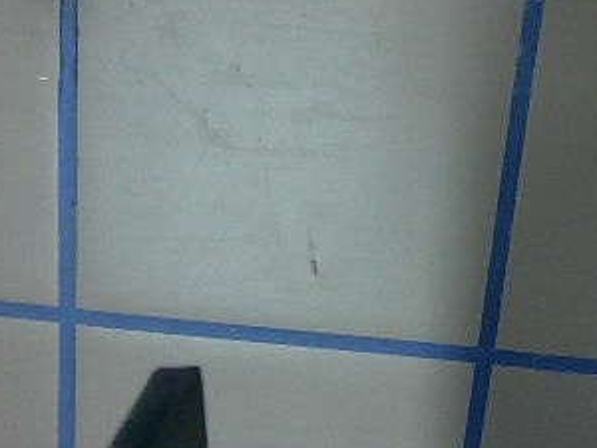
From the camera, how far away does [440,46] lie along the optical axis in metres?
0.48

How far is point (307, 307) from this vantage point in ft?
1.75

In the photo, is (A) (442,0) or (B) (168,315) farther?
(B) (168,315)

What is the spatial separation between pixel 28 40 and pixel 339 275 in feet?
0.68

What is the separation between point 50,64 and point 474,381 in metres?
0.29

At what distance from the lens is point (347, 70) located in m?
0.49

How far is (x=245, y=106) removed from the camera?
0.50 meters

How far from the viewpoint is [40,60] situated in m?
0.51

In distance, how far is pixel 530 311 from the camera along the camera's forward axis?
1.705 ft

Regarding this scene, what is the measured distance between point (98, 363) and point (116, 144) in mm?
132

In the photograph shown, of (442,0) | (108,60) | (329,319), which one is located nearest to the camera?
(442,0)

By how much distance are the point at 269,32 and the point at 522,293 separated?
7.88 inches

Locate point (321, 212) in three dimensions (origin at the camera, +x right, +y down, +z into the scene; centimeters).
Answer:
(1.3, -0.7, 51.5)

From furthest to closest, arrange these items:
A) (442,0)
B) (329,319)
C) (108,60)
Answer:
(329,319), (108,60), (442,0)

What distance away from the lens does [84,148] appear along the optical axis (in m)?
0.52

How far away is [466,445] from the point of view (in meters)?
0.55

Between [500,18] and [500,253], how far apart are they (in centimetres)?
13.0

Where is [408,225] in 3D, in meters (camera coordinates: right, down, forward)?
(0.061, 0.001, 0.512)

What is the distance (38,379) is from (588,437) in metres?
0.32

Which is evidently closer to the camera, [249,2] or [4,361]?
[249,2]

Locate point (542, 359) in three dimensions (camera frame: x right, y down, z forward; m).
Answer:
(0.140, 0.078, 0.529)

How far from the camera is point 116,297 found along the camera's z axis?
547mm

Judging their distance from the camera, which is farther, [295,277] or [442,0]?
[295,277]
